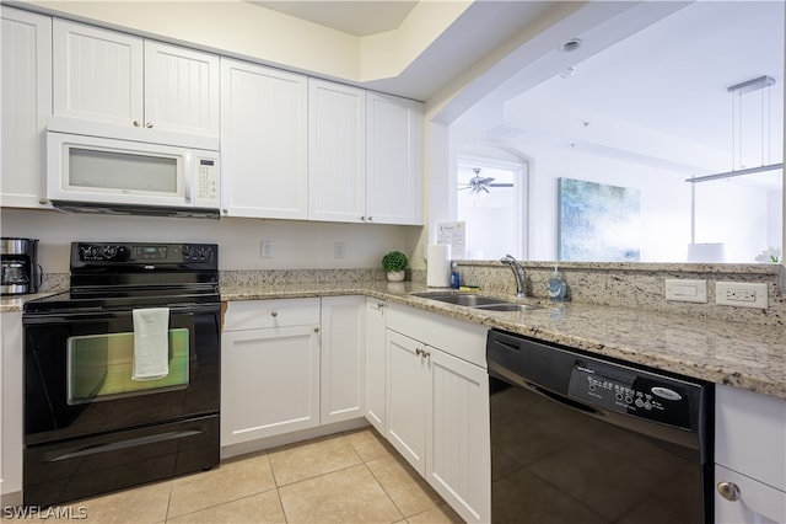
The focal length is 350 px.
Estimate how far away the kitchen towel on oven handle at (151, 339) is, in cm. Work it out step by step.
Opposite edges: (151, 307), (151, 379)
True size ≈ 33.1 cm
Apparent size = 379 − 307 = 72 px
Depth = focal length × true size ÷ apparent size = 350 × 33.1 ÷ 72 = 160.9 cm
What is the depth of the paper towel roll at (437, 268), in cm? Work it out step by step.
Opposite edges: (438, 243), (438, 288)
True size ≈ 28.7 cm
Apparent size = 288 − 243 = 45 px
Depth = focal length × true size ÷ apparent size = 350 × 28.7 ÷ 45 = 223.2 cm
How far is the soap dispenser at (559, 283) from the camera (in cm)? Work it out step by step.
Opposite edges: (557, 265), (557, 301)
True size ≈ 16.3 cm
Apparent size = 301 − 265 = 36 px
Depth = focal length × true size ÷ apparent size = 350 × 16.3 ÷ 36 = 158.5 cm
